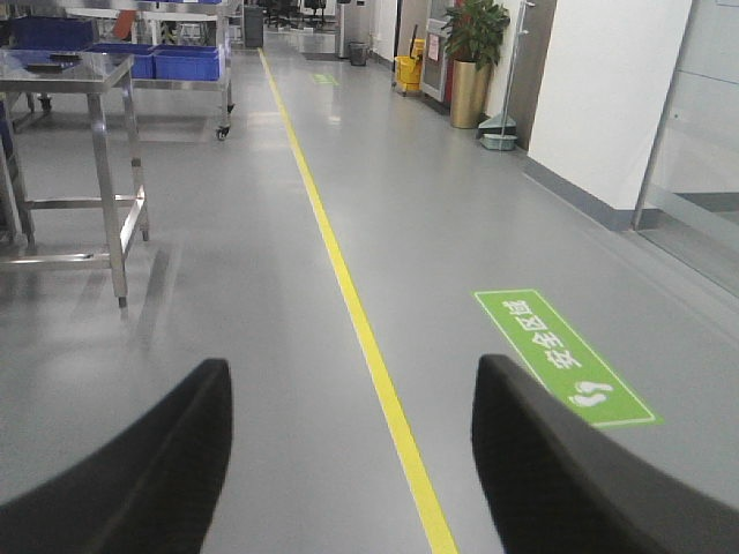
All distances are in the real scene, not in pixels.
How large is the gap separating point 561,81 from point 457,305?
6.155ft

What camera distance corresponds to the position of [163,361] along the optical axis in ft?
5.738

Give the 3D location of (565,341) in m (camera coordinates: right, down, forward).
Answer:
(0.727, 0.313, 2.012)

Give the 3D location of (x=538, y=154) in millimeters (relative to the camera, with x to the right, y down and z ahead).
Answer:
(1150, -625, 3648)

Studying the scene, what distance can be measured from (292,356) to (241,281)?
543mm

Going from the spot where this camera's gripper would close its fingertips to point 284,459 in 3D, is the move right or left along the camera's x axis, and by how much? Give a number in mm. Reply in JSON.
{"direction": "left", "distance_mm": 182}

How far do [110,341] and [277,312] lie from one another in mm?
553

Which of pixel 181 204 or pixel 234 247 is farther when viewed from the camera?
pixel 181 204

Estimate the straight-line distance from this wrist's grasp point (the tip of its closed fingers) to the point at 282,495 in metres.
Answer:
1.322

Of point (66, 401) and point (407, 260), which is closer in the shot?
point (66, 401)

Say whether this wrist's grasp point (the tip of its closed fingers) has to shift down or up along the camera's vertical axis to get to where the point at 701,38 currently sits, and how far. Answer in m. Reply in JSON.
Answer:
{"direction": "up", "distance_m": 0.977}

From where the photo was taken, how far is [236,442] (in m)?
1.448

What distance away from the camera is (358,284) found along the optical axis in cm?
228.6

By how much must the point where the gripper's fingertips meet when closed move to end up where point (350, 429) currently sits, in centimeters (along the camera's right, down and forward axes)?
(-2.0, 44.5, 140.3)

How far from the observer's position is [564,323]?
212.0 centimetres

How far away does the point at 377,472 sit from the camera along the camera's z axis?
139.6cm

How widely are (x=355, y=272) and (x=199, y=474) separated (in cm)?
229.0

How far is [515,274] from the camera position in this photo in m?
2.455

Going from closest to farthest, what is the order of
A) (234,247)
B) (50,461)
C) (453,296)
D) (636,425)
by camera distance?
(50,461) → (636,425) → (453,296) → (234,247)

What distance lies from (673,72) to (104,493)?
10.311 feet

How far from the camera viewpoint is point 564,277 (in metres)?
2.468

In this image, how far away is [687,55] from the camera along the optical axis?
8.611ft

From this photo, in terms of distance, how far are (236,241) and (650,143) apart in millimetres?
2053

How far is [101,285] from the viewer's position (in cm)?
215.5

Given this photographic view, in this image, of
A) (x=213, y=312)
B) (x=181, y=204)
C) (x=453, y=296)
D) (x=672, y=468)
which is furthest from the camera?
(x=181, y=204)

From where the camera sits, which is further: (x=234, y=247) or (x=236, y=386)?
(x=234, y=247)

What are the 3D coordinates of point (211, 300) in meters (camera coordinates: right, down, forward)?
(-0.537, 0.179, 2.099)
